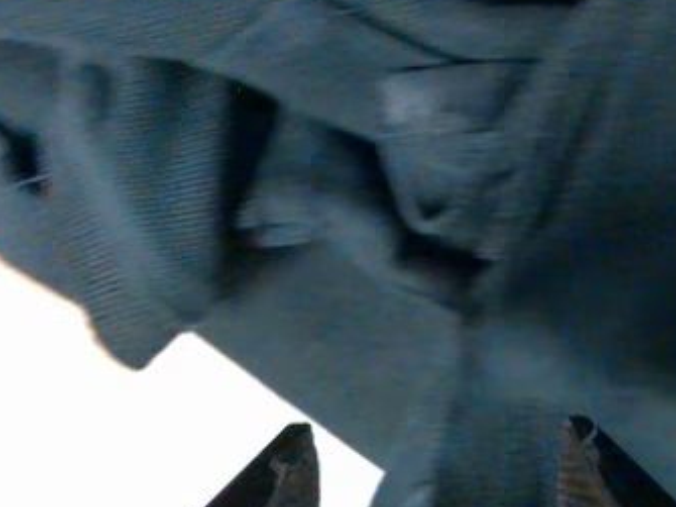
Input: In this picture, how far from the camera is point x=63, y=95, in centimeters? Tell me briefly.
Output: The estimated depth of point x=63, y=95 from the camera is 11.6 centimeters.
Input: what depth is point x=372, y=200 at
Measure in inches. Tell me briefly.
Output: The distance from the camera to point x=372, y=200 is 4.4 inches.
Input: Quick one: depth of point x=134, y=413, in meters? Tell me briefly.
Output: Point x=134, y=413 appears at a camera distance of 0.177 meters.
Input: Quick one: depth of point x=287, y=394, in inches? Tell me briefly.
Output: The range from the camera to point x=287, y=394 is 5.9 inches.
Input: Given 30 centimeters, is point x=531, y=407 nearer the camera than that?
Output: yes
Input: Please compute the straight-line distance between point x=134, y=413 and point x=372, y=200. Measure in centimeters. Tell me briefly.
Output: Measured in 3D, the distance from point x=134, y=413 to point x=372, y=200 is 10.1 centimeters.
